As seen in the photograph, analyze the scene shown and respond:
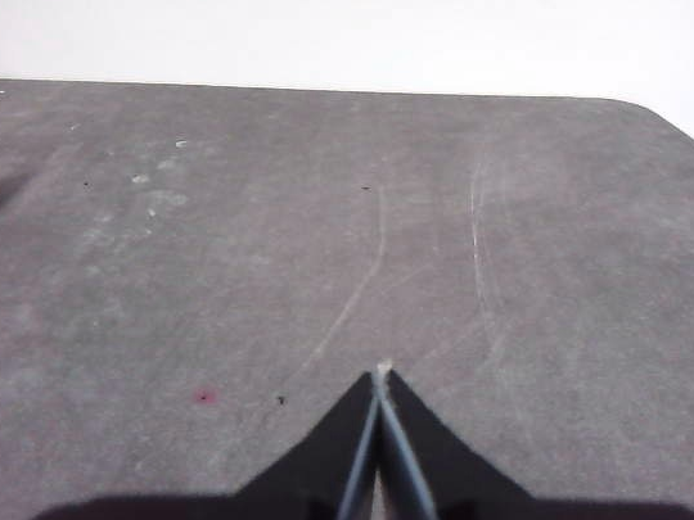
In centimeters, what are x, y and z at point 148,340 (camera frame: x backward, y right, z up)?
(-32.3, -10.8, -4.4)

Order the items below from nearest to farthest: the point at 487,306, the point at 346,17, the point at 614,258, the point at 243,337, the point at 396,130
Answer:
the point at 243,337 → the point at 487,306 → the point at 614,258 → the point at 396,130 → the point at 346,17

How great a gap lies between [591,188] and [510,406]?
0.994 ft

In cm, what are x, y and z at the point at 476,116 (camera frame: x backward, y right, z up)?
(-68.1, 15.3, 17.0)

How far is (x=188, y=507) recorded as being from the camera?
5.6 centimetres

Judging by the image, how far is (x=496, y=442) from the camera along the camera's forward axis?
26.9cm

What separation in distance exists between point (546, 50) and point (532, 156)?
0.22 m

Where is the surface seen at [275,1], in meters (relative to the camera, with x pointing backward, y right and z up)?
(-0.685, -0.082, 0.298)

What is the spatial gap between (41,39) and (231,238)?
0.46 metres

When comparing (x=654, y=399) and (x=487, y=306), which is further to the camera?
(x=487, y=306)

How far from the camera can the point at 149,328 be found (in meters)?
0.33

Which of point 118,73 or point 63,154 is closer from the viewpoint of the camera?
point 63,154

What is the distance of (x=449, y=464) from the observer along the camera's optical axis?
8.6cm

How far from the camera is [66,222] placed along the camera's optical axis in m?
0.43

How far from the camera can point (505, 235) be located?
438 millimetres

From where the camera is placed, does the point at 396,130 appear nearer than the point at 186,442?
No

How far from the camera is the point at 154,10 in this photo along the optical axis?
690mm

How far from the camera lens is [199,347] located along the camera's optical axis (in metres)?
0.32

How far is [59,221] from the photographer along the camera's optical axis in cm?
43.2

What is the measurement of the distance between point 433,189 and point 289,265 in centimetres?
17.2

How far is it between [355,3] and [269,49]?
0.382ft

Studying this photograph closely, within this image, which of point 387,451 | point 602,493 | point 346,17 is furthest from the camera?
point 346,17

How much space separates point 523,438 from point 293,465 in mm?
214
